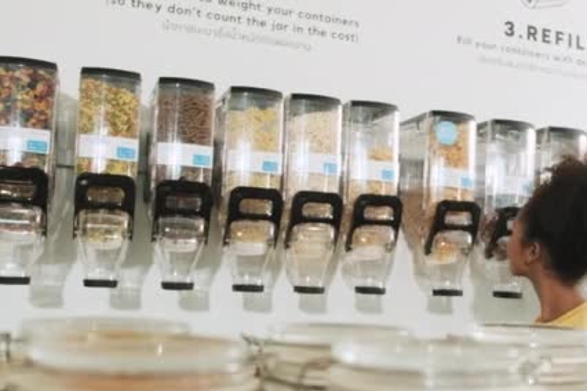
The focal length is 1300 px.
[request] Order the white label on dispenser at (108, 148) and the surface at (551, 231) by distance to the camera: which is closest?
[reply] the white label on dispenser at (108, 148)
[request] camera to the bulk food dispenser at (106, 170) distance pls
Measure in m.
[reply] about 3.53 m
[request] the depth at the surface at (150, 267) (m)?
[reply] about 3.82 m
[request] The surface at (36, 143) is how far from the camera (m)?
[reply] about 3.45 m
